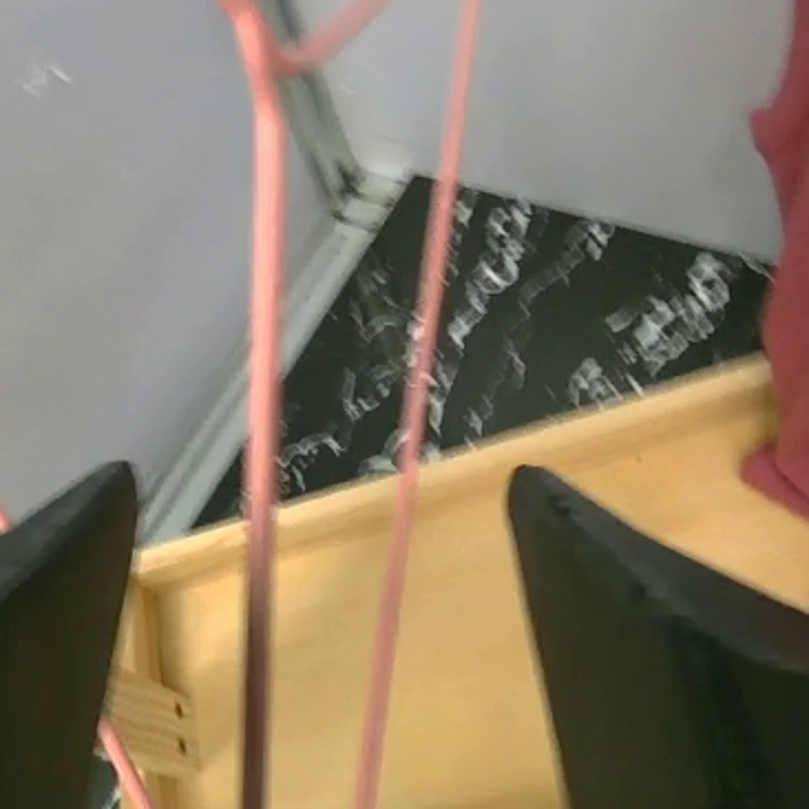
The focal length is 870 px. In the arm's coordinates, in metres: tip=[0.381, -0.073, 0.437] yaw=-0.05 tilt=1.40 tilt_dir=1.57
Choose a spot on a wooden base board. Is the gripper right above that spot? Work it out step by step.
Wooden base board: pixel (469, 796)
Where the gripper would land: (495, 761)
Gap right in the image ≈ -0.016 m
Gap up in the image ≈ -0.019 m
Image right, in the arm's axes = (cos(yaw), sin(yaw)) = (cos(-0.05), sin(-0.05)) = (0.999, -0.050)
Image up, in the arm's axes = (-sin(yaw), cos(yaw)) = (0.050, 0.999)
Move = gap right × image right + gap up × image up = -0.016 × (0.999, -0.050) + (-0.019) × (0.050, 0.999) = (-0.017, -0.018) m
Target = tip + move = (0.381, -0.073) + (-0.017, -0.018) = (0.364, -0.091) m
Distance to move = √((-0.017)² + (-0.018)²) = 0.025 m
Lined up (within 0.02 m)? 0.025 ≥ 0.02, so no
